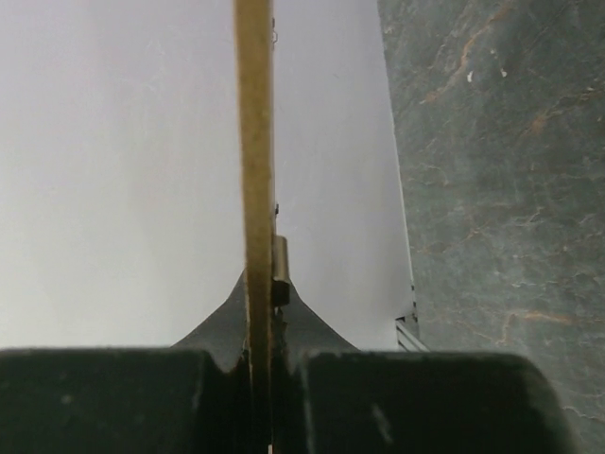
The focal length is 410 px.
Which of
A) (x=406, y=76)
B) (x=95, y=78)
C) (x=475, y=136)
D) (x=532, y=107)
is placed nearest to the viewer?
(x=532, y=107)

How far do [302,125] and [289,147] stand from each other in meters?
0.04

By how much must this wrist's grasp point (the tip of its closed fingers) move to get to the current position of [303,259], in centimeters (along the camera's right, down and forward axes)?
(1.5, 3.8, 55.3)

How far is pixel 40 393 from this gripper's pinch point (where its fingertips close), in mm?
119

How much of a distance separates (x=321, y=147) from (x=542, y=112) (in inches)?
14.34

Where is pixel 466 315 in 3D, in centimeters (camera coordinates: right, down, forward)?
(20.0, 10.9, 51.8)

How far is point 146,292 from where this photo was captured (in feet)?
2.15

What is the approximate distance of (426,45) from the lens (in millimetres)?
472

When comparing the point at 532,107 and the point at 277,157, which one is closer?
the point at 532,107

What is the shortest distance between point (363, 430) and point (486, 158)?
0.43m

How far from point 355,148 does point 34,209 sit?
512 millimetres

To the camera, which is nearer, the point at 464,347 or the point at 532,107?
the point at 532,107

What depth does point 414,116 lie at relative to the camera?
0.54 m

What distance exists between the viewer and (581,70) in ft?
0.98

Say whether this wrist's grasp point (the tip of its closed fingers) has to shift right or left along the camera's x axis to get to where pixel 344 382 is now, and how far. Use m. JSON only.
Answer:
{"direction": "right", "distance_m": 0.017}

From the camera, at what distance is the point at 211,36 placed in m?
0.59

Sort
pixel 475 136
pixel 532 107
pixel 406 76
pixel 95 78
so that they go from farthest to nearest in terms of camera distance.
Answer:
pixel 95 78
pixel 406 76
pixel 475 136
pixel 532 107

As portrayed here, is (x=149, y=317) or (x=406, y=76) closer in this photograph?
(x=406, y=76)

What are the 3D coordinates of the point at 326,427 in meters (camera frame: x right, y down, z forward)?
(0.002, 0.015, 0.031)

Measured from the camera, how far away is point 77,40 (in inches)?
21.95

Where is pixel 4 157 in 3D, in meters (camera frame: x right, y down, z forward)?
(-0.439, -0.103, 0.565)

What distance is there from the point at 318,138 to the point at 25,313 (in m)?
0.55

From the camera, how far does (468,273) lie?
494 millimetres

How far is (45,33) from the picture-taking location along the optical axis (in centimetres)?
54.7

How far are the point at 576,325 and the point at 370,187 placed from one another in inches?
15.34

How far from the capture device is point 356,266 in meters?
0.72

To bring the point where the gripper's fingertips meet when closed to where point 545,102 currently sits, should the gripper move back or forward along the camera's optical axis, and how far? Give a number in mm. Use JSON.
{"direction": "forward", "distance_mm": 185}
